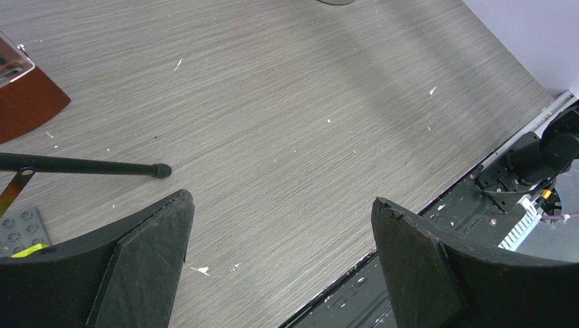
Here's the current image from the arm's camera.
closest to lens, pixel (250, 149) or pixel (440, 240) = pixel (440, 240)
nearer to lens (pixel (414, 234) / pixel (234, 150)) = pixel (414, 234)
lens-to-pixel (239, 120) distance = 423 millimeters
the grey studded plate seen at (21, 229) z distance from camera = 301 millimeters
distance from camera to pixel (325, 128) = 456 millimeters
distance from the grey studded plate seen at (21, 229) to pixel (414, 234) = 380 millimeters
depth to pixel (71, 40) = 405 millimeters
est. distance pixel (250, 149) to pixel (239, 120) = 47 millimeters
